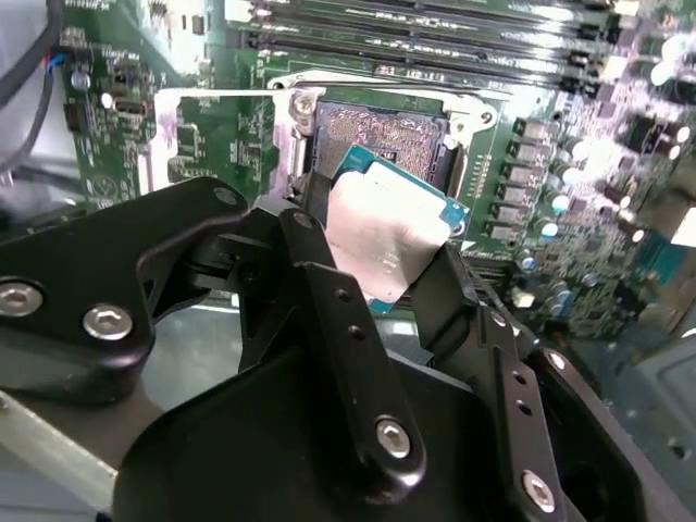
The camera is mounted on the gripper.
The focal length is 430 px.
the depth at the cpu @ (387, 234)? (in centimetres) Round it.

15 centimetres.

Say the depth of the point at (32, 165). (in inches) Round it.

9 inches.

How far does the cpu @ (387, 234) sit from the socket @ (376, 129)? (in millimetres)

66 millimetres.

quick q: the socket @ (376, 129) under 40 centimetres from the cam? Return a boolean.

True

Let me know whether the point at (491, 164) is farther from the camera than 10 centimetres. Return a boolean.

True

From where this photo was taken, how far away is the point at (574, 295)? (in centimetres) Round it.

24 centimetres.

